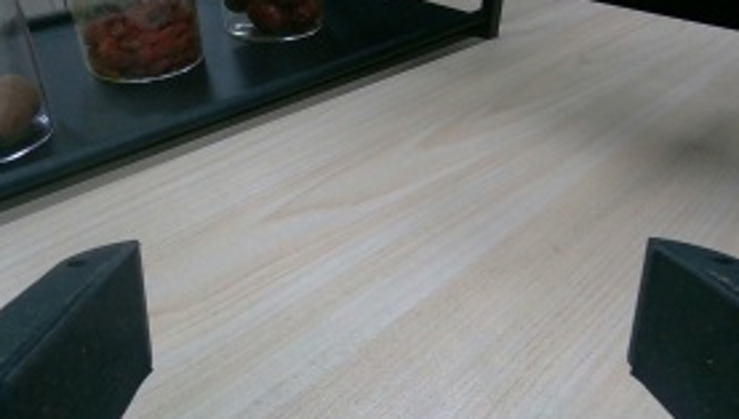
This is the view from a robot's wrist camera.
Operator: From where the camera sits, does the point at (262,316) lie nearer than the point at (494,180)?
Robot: yes
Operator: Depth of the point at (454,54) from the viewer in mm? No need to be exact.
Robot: 364 mm
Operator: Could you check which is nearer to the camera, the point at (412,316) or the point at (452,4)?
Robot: the point at (412,316)
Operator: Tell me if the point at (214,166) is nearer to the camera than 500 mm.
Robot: yes
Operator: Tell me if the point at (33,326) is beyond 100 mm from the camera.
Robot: no
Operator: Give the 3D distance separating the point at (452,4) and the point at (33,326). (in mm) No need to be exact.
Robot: 433 mm
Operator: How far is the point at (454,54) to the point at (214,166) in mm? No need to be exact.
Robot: 182 mm
